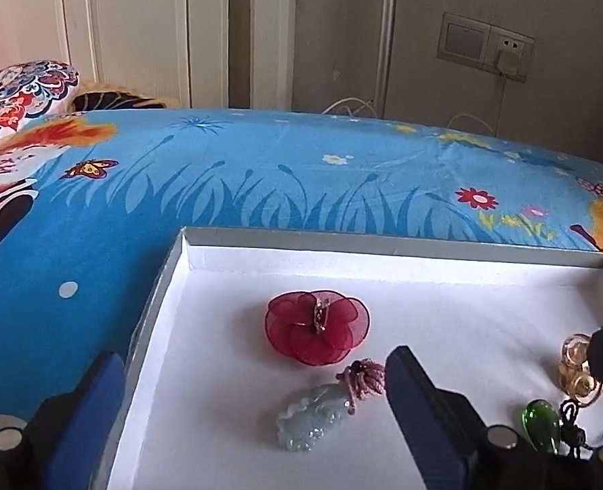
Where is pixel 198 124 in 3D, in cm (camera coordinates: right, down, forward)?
(-9.7, -11.7, 38.3)

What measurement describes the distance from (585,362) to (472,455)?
0.174m

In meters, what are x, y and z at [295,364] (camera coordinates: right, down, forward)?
(-0.002, 0.057, 0.195)

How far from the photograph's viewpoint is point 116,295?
225mm

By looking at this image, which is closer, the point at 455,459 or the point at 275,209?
the point at 455,459

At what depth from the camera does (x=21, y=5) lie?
2.366ft

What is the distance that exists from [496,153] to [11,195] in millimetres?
474

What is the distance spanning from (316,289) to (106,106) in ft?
2.106

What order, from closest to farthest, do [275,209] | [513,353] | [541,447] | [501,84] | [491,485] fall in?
[491,485], [541,447], [513,353], [275,209], [501,84]

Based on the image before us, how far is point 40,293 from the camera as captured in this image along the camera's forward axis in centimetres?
21.7

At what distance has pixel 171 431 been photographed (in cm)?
16.3

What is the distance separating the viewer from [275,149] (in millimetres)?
367

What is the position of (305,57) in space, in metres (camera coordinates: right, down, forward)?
(0.015, -0.357, 0.742)

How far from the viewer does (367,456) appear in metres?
0.163

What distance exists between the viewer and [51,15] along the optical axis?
731 mm

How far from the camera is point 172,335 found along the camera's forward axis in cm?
19.9

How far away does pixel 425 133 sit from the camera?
1.384ft

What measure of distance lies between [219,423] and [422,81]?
0.717 meters

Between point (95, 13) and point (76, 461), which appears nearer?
point (76, 461)

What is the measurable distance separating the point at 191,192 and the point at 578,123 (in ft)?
2.468

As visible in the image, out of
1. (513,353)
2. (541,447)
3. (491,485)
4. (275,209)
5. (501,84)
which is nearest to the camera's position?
(491,485)

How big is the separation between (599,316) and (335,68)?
652mm

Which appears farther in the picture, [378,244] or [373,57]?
[373,57]
